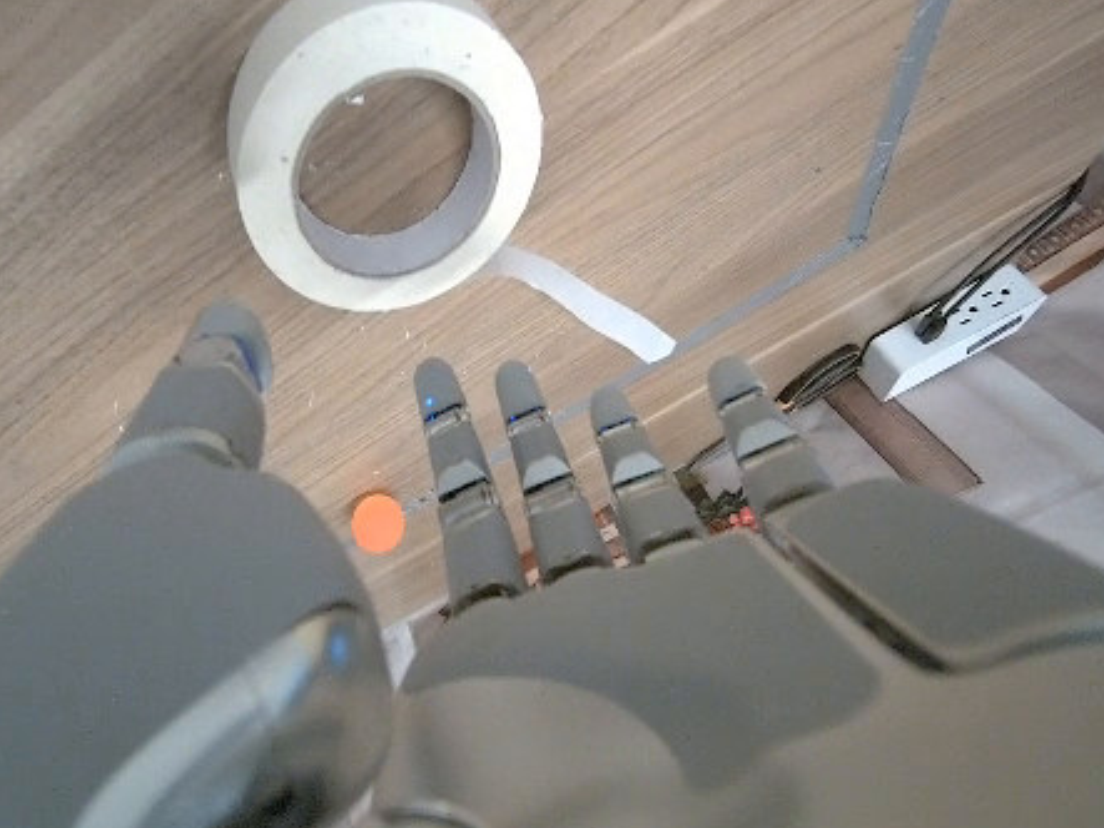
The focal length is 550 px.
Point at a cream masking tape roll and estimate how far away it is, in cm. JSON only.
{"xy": [380, 21], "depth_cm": 16.6}
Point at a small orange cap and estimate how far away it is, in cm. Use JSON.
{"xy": [380, 515], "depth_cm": 43.5}
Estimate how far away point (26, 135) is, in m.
0.178
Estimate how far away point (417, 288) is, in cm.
25.5
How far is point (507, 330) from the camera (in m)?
0.343
